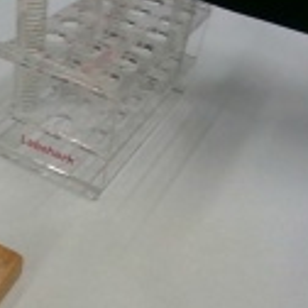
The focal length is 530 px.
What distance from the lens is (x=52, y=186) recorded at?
1.028 feet

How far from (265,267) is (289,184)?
0.083 metres

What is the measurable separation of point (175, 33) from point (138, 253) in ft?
0.486

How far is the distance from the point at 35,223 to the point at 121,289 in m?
0.062

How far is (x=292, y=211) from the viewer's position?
344 millimetres

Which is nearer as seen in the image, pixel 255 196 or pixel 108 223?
pixel 108 223

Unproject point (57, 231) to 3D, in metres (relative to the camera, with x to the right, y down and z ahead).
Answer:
(-0.054, 0.042, 0.287)

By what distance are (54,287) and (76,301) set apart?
14 millimetres

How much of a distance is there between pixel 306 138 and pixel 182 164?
112 millimetres

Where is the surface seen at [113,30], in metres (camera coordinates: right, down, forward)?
(-0.026, -0.078, 0.338)

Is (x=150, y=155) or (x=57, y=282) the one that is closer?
(x=57, y=282)

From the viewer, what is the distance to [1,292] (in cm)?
23.8

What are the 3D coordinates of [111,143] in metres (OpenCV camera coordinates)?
(-0.024, -0.006, 0.290)

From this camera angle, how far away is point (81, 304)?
0.828 ft

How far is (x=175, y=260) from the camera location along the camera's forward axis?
0.950 ft

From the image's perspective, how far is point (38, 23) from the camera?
282 mm

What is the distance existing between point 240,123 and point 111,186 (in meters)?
0.134

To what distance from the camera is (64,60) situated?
0.297 m

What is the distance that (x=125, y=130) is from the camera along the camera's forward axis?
0.363 metres

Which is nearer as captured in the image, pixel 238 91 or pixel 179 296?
pixel 179 296

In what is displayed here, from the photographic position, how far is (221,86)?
1.483ft

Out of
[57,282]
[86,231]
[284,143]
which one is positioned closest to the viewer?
[57,282]

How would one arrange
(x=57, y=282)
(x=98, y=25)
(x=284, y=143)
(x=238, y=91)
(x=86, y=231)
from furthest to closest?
1. (x=238, y=91)
2. (x=284, y=143)
3. (x=98, y=25)
4. (x=86, y=231)
5. (x=57, y=282)
